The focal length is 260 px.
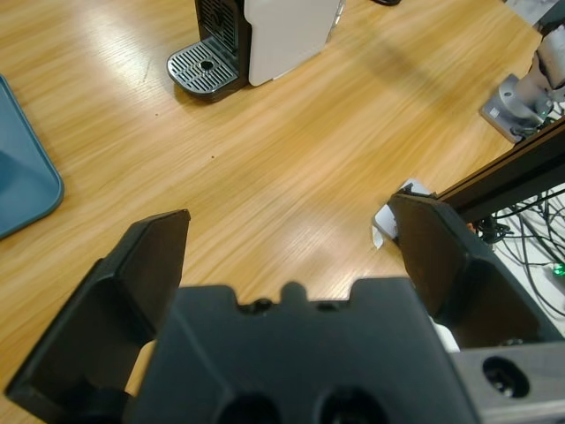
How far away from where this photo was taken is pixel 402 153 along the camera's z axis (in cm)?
43.8

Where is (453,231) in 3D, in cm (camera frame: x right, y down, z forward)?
(5.1, 0.1, 8.2)

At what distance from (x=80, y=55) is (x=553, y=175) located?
1.928ft

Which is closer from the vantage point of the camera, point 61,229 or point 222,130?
point 61,229

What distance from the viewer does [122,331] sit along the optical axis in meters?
0.079

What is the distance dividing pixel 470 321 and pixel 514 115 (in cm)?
62.9

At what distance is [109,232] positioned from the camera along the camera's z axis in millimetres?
302

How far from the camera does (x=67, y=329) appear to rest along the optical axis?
0.060 meters

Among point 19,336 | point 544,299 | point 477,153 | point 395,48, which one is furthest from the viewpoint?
point 395,48

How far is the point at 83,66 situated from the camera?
1.185ft

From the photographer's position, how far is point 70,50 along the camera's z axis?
36.5 centimetres

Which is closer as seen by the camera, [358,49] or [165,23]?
[165,23]

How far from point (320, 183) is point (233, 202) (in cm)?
13.0

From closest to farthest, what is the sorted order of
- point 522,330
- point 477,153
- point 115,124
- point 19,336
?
point 522,330, point 19,336, point 115,124, point 477,153

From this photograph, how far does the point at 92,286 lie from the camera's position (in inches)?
2.70

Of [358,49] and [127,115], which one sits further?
[358,49]

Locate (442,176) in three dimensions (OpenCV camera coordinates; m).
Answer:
(0.260, -0.089, 0.441)

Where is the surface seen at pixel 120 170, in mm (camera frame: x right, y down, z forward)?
(-210, -73, 327)

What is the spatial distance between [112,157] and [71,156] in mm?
46

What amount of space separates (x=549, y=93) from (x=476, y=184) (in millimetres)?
368

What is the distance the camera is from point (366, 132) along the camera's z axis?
43.6cm

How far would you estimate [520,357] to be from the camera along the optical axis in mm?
48

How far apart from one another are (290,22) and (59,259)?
408 millimetres
